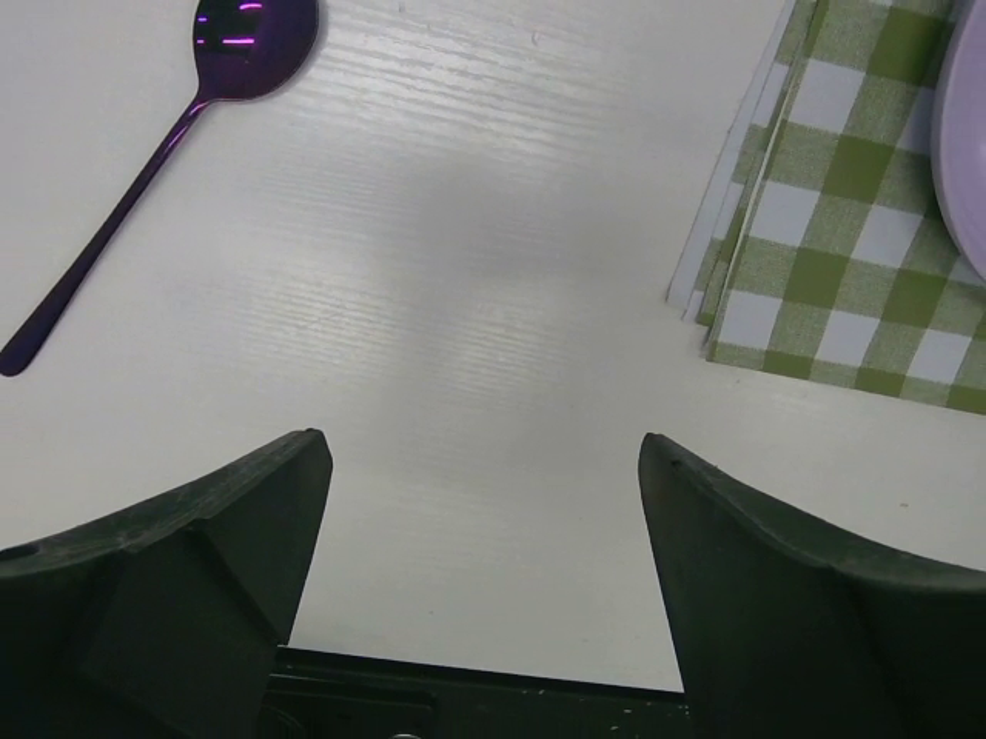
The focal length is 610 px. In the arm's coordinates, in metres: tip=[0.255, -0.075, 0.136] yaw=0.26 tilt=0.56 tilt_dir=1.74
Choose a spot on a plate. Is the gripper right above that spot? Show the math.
Plate: pixel (960, 103)
Where the gripper would land: (476, 319)
Error right in the image: about 0.196 m
Error up in the image: about 0.090 m
Image right, in the arm's axes = (cos(yaw), sin(yaw)) = (cos(0.26), sin(0.26)) = (0.966, 0.257)
Image up, in the arm's axes = (-sin(yaw), cos(yaw)) = (-0.257, 0.966)
Move = error right * image right + error up * image up = 0.196 * (0.966, 0.257) + 0.090 * (-0.257, 0.966) = (0.166, 0.137) m
New position = tip + move = (0.255, -0.075) + (0.166, 0.137) = (0.421, 0.062) m
Length of the move = sqrt(0.166^2 + 0.137^2) = 0.215 m
Lined up (within 0.02 m)? 0.215 >= 0.02, so no
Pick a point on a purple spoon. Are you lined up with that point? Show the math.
Purple spoon: pixel (251, 42)
Where the gripper would land: (476, 319)
Error right in the image: about -0.078 m
Error up in the image: about 0.107 m
Image right, in the arm's axes = (cos(yaw), sin(yaw)) = (cos(0.26), sin(0.26)) = (0.966, 0.257)
Image up, in the arm's axes = (-sin(yaw), cos(yaw)) = (-0.257, 0.966)
Move = error right * image right + error up * image up = -0.078 * (0.966, 0.257) + 0.107 * (-0.257, 0.966) = (-0.103, 0.083) m
New position = tip + move = (0.255, -0.075) + (-0.103, 0.083) = (0.152, 0.008) m
Length of the move = sqrt((-0.103)^2 + 0.083^2) = 0.132 m
Lined up (within 0.02 m)? 0.132 >= 0.02, so no
